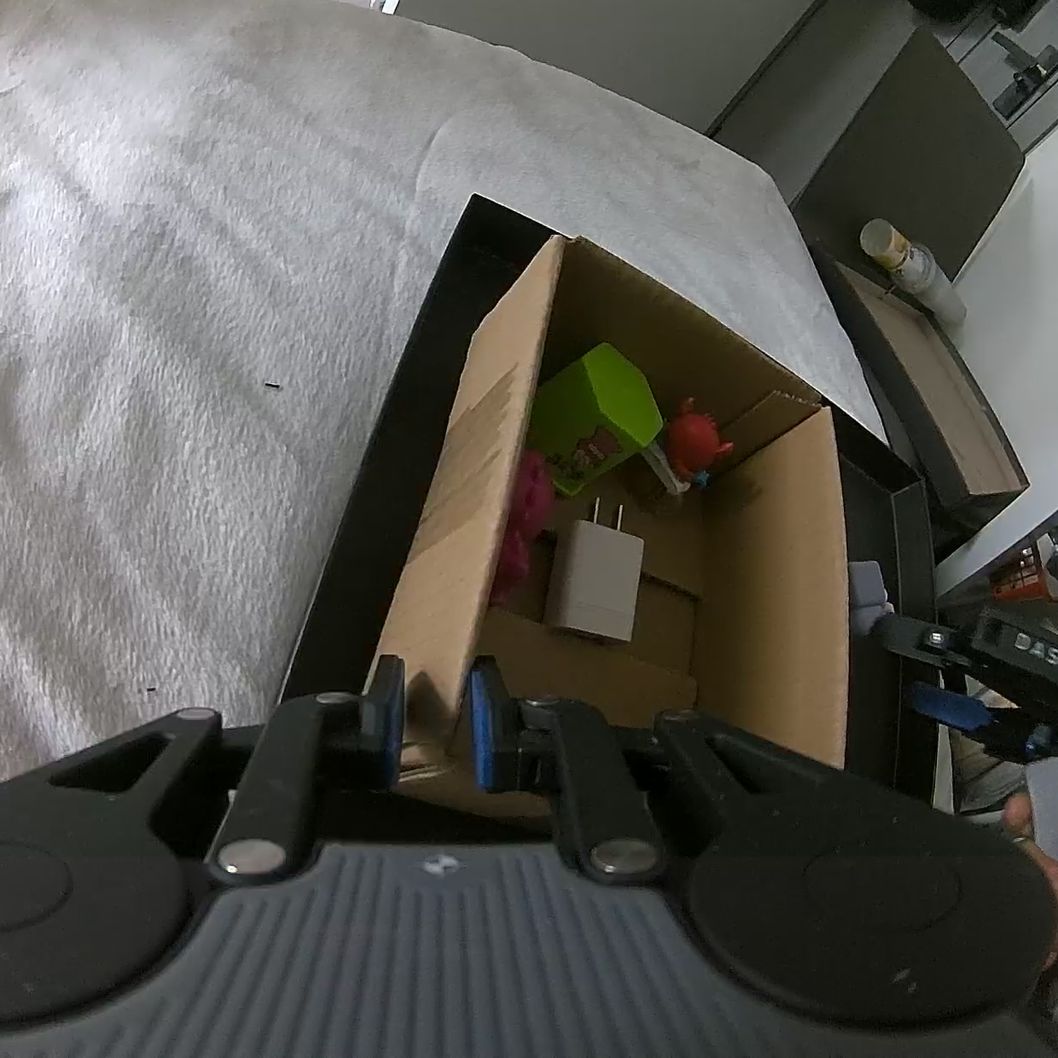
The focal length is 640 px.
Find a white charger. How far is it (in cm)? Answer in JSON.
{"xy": [595, 578], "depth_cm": 25.1}
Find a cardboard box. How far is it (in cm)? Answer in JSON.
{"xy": [742, 613], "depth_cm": 25.7}
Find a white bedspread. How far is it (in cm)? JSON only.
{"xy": [55, 216], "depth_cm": 26.0}
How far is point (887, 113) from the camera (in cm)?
55.6
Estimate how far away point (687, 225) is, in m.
0.470
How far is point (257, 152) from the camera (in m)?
0.330
